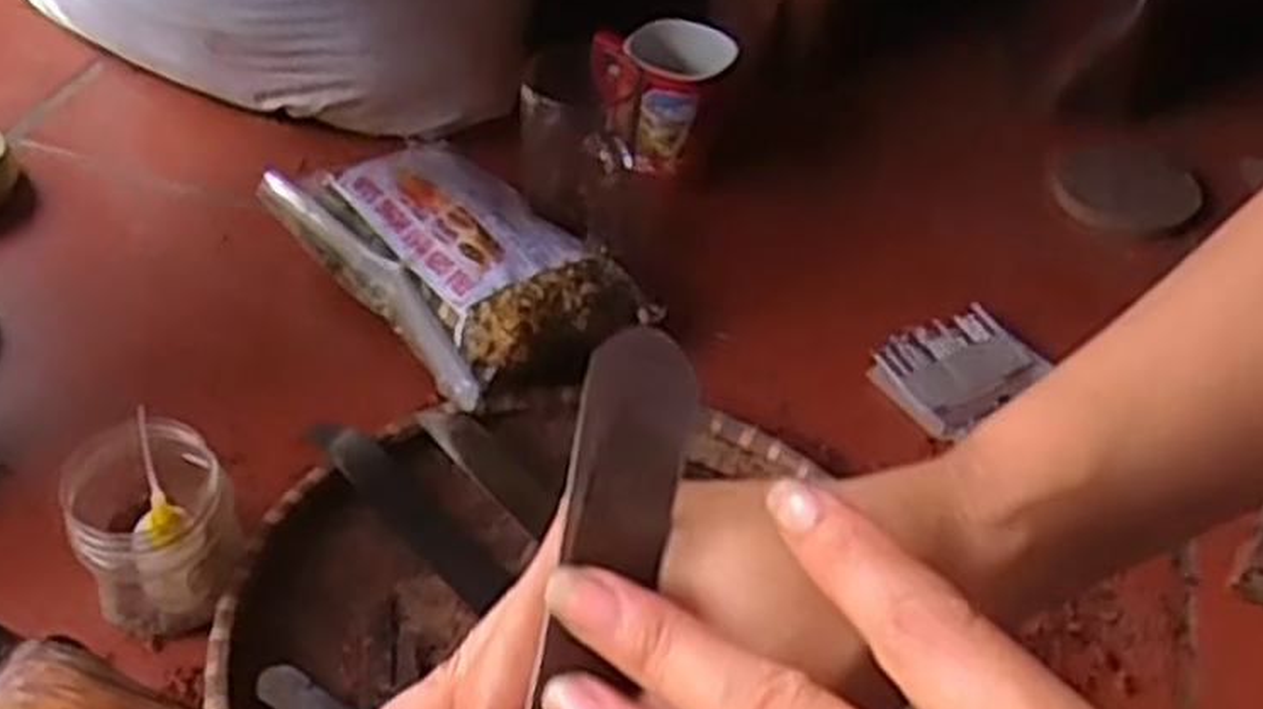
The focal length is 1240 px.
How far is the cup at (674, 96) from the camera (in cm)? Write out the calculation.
Endpoints: (673, 17), (673, 174)
True size ~ 11.0 cm
Size in pixels = 174 - 17 = 157 px
Depth = focal length * true size / size in pixels = 1240 * 11.0 / 157 = 86.9 cm
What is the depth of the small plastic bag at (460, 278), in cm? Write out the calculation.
Endpoints: (262, 176), (662, 315)
True size ~ 26.1 cm
Size in pixels = sqrt((662 - 262)**2 + (315 - 176)**2) = 423 px
Depth = focal length * true size / size in pixels = 1240 * 26.1 / 423 = 76.5 cm
